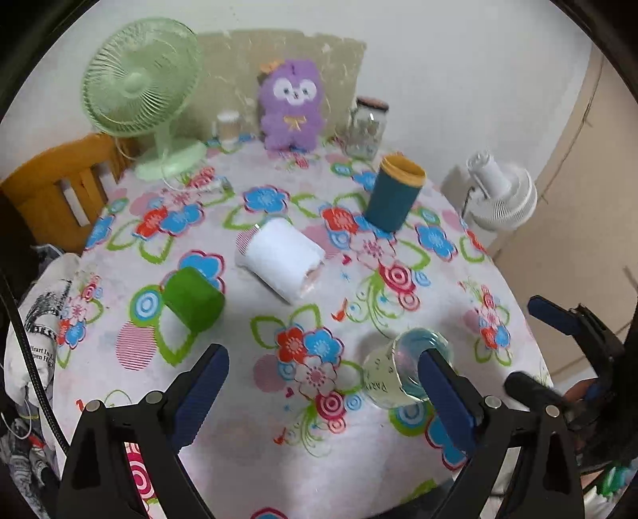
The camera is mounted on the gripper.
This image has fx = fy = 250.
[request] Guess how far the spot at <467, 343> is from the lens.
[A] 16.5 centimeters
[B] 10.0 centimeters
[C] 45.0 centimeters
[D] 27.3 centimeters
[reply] [D] 27.3 centimeters
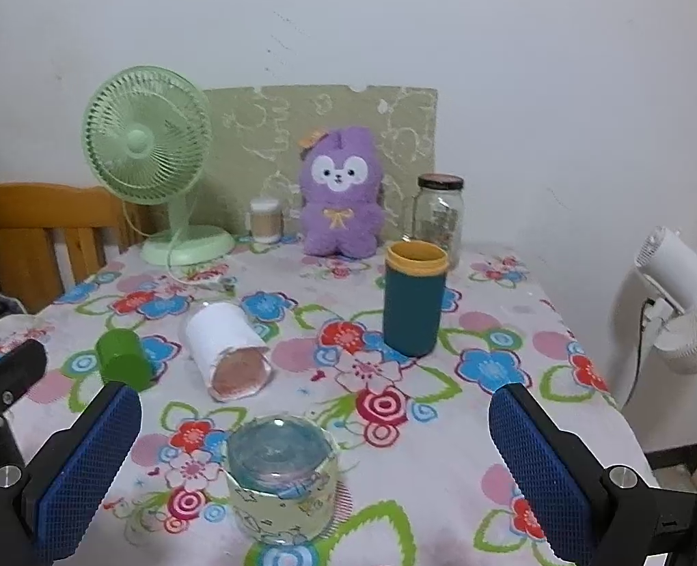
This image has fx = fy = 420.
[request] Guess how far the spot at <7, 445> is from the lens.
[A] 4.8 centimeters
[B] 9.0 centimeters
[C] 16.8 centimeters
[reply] [B] 9.0 centimeters
